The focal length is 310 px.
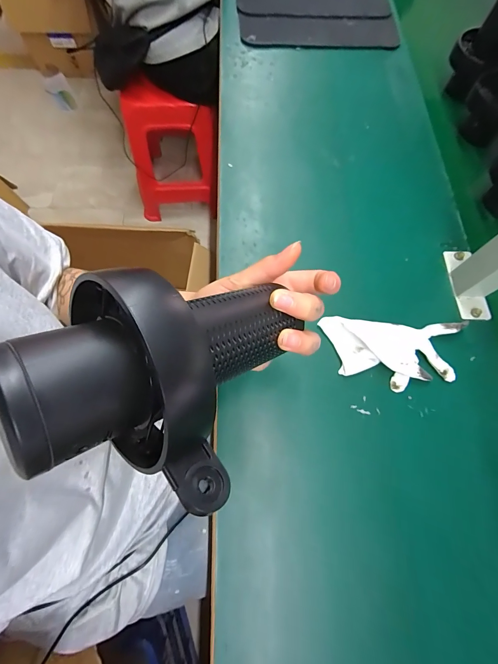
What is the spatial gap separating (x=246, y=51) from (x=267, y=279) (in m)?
0.57

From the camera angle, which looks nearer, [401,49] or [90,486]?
[90,486]

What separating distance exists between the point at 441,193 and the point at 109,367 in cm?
51.5

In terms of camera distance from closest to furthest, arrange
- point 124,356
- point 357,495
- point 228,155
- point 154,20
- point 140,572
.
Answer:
1. point 124,356
2. point 357,495
3. point 140,572
4. point 228,155
5. point 154,20

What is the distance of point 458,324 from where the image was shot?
370 mm

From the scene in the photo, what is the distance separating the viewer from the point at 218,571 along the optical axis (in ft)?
0.95

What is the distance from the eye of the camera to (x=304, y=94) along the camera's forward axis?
52.4 cm

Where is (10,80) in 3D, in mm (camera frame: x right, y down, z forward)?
(-1171, -1236, 1502)

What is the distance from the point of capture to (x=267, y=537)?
0.30 metres

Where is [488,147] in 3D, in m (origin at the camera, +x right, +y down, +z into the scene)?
(0.374, -0.289, 0.478)

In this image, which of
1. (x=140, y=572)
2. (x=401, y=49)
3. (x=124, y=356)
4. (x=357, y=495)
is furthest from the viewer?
(x=401, y=49)

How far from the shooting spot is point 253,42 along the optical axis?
556 millimetres

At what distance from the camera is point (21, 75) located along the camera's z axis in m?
1.50

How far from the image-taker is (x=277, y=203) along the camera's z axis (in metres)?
0.44

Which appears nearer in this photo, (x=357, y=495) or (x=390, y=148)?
(x=357, y=495)

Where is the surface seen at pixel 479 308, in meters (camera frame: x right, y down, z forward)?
(0.290, -0.030, 0.385)

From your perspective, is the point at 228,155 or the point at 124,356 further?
the point at 228,155

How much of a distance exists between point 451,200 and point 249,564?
1.745 ft

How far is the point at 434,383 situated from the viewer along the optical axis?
356 mm

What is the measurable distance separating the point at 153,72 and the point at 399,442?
1.10 m

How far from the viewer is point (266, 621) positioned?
280 mm

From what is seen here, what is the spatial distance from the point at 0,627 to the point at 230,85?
2.447 ft

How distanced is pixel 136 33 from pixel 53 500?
107.3 cm
